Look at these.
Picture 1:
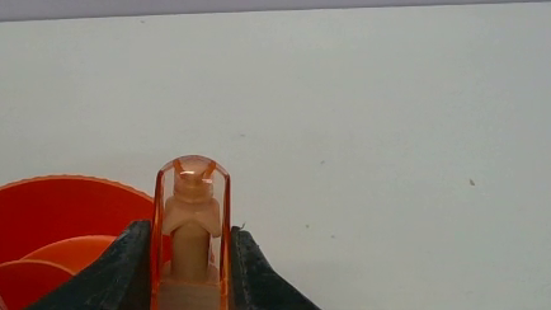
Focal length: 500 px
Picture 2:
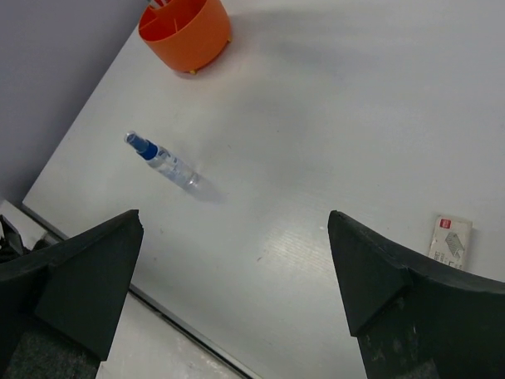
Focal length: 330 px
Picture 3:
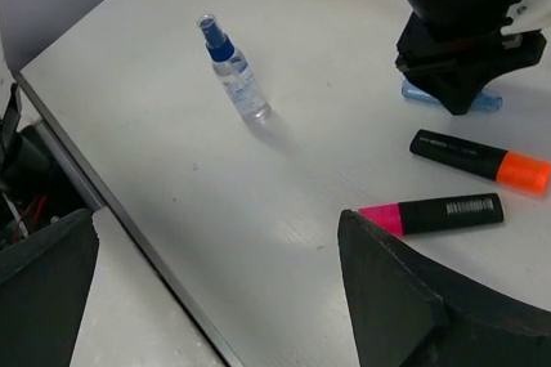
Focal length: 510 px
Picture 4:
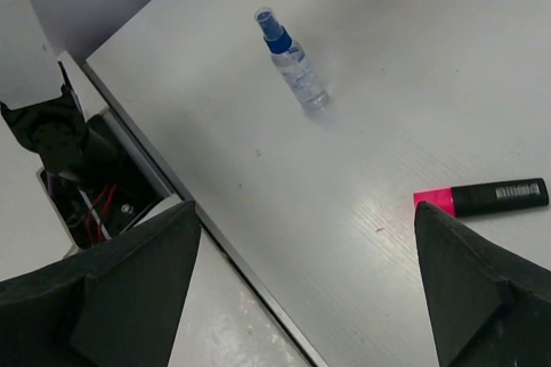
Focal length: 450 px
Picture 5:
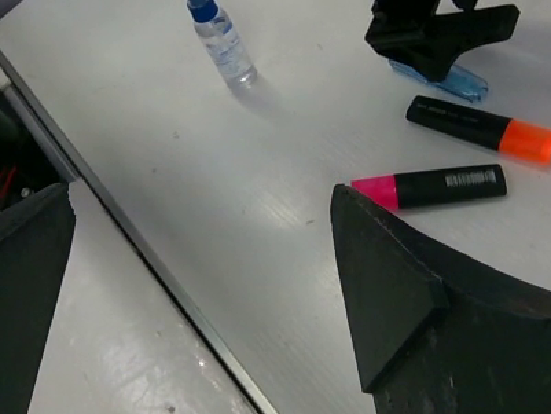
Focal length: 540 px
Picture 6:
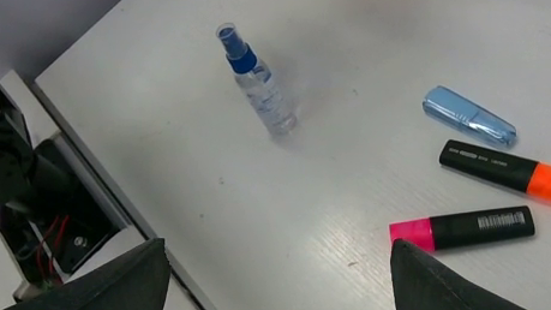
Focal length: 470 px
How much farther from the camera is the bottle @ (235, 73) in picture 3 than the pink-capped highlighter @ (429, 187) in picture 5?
8.5 centimeters
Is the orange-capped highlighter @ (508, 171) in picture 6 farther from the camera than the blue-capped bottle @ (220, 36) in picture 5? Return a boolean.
False
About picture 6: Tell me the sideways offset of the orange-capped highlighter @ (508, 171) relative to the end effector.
16.8 centimeters right
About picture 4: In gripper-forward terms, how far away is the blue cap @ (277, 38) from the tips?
25.7 centimeters
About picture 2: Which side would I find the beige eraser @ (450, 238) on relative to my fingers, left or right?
Right
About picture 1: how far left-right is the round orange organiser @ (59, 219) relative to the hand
6.7 centimeters left
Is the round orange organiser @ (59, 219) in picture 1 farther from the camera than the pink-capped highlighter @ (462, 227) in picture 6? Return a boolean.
False
